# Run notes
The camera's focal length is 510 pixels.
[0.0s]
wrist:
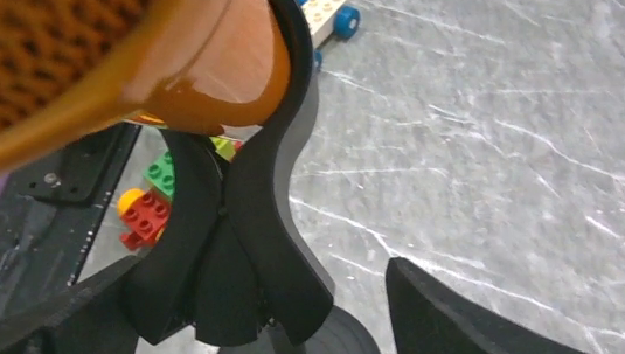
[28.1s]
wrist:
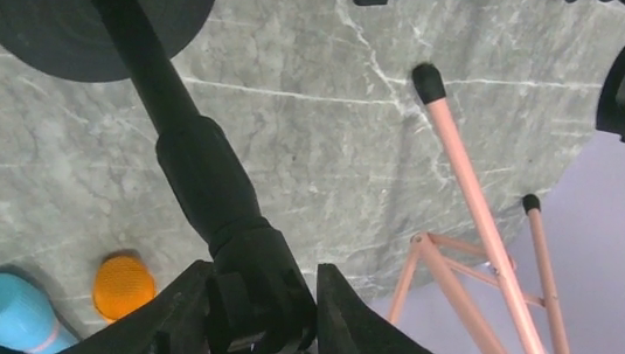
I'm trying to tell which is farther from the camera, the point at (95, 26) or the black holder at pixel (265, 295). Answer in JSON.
{"value": "point at (95, 26)"}

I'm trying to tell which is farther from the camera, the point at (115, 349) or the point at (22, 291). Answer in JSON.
{"value": "point at (22, 291)"}

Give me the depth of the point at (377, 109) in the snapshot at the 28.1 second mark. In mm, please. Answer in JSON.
{"value_mm": 394}

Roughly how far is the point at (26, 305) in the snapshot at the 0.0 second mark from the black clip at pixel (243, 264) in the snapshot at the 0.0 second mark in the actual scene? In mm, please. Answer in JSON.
{"value_mm": 307}

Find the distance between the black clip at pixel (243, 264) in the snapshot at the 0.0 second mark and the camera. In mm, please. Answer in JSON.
{"value_mm": 137}

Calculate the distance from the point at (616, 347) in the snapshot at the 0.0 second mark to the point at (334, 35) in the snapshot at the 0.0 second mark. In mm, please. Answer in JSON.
{"value_mm": 347}

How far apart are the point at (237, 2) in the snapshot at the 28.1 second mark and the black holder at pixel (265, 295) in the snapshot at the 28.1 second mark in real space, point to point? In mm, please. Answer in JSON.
{"value_mm": 193}

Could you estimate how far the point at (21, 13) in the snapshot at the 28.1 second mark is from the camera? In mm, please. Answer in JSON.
{"value_mm": 217}

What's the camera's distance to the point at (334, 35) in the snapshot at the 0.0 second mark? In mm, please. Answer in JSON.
{"value_mm": 501}

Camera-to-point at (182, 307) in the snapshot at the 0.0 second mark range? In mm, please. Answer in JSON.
{"value_mm": 139}

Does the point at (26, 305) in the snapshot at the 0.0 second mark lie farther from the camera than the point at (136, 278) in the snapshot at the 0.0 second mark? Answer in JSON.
{"value": true}

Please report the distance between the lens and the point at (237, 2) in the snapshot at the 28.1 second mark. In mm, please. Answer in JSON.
{"value_mm": 277}

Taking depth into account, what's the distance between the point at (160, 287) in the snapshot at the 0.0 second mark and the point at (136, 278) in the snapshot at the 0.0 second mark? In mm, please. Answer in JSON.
{"value_mm": 7}

